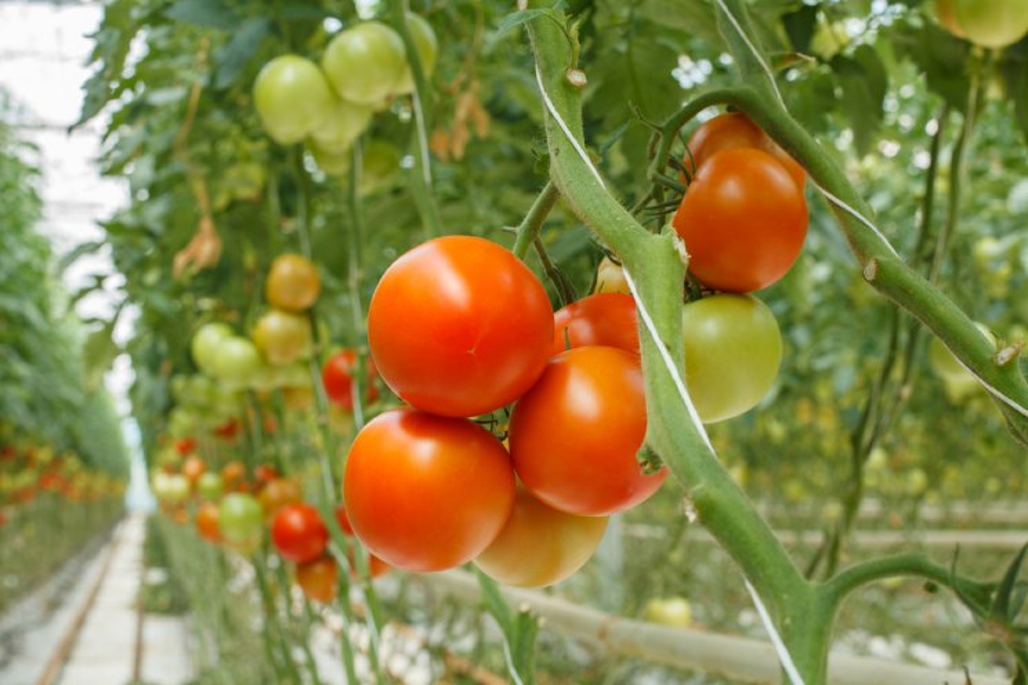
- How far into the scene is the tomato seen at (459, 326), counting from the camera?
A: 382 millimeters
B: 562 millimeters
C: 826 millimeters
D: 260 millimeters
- B: 562 millimeters
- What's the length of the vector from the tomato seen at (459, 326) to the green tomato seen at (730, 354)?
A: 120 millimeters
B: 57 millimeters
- A: 120 millimeters
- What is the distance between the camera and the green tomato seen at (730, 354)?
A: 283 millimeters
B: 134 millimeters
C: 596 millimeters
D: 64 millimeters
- C: 596 millimeters
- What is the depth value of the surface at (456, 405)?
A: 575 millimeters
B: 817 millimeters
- A: 575 millimeters
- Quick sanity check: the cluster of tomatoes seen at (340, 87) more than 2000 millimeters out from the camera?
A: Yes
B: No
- B: No
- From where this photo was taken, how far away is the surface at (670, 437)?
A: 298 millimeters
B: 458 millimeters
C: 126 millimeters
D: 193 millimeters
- B: 458 millimeters
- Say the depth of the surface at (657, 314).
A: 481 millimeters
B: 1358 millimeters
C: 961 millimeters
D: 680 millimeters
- A: 481 millimeters
